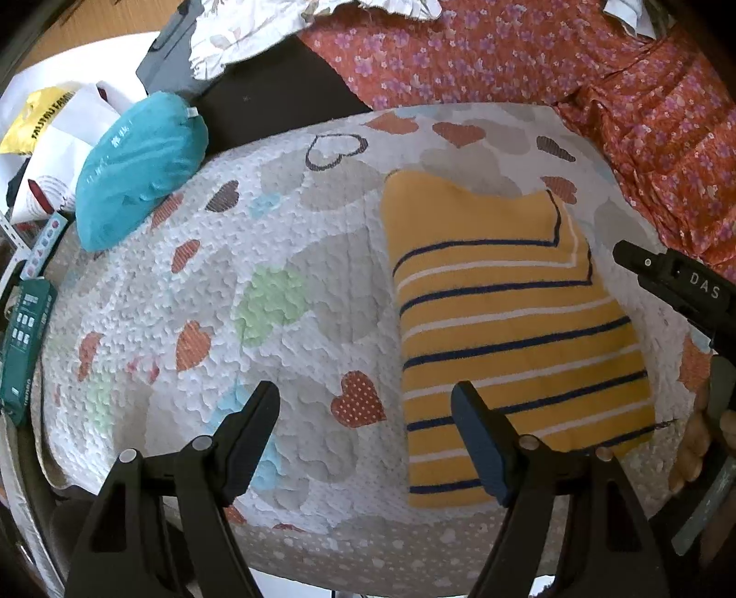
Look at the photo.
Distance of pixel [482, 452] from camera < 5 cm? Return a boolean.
False

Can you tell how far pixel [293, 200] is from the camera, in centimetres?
35.7

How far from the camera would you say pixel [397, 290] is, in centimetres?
22.4

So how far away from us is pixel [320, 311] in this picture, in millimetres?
265

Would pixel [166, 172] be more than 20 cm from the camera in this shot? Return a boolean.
True

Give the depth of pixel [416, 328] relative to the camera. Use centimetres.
19.6

